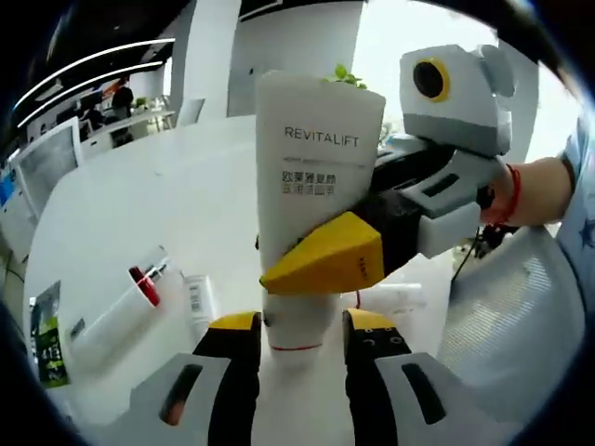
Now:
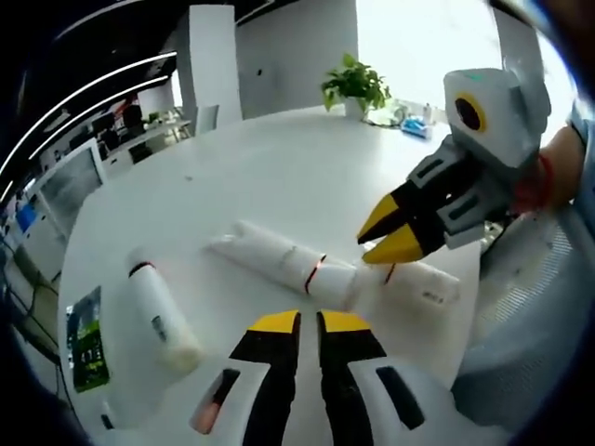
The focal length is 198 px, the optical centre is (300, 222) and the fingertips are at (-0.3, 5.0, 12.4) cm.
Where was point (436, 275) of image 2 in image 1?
[408, 292]
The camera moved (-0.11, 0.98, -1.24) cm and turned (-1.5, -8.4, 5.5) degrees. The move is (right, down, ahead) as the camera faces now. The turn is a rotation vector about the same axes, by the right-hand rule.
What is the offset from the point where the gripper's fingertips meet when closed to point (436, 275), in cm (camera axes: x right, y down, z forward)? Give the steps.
Same point in image 1: (408, 292)
Lens distortion: too large to triangulate
Depth: about 16.1 cm
Right of the camera: about 13.8 cm
Down from the camera: about 5.4 cm
Offset = (right, down, depth) - fingertips = (13.8, 5.4, 16.1) - (-0.3, 5.0, 12.4) = (14.1, 0.4, 3.7) cm
Would the fingertips close on that exact spot? no
